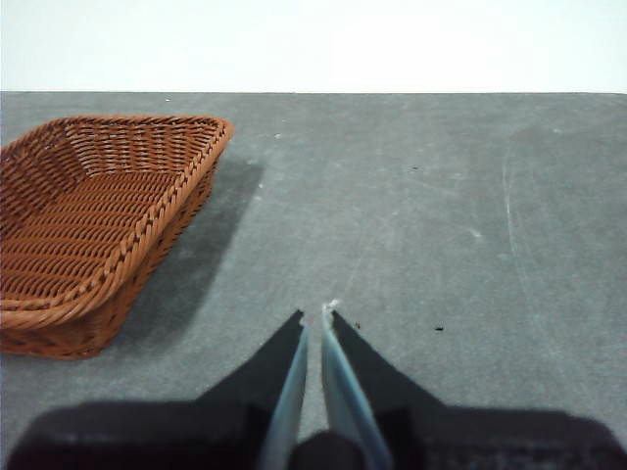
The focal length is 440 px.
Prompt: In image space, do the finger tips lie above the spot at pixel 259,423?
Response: Yes.

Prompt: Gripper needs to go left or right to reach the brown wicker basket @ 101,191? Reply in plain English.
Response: Horizontally, the brown wicker basket @ 101,191 is offset from the gripper to the left.

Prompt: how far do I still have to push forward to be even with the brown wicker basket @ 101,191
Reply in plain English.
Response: In the pointing direction, the distance still to close between the jaws and the brown wicker basket @ 101,191 is 30.5 cm.

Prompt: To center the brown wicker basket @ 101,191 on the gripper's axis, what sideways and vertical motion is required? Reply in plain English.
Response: The alignment correction needed for the brown wicker basket @ 101,191 in gripper coordinates is 21.4 cm to the left and 4.6 cm down.

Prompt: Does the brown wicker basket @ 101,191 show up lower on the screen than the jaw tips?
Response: No.

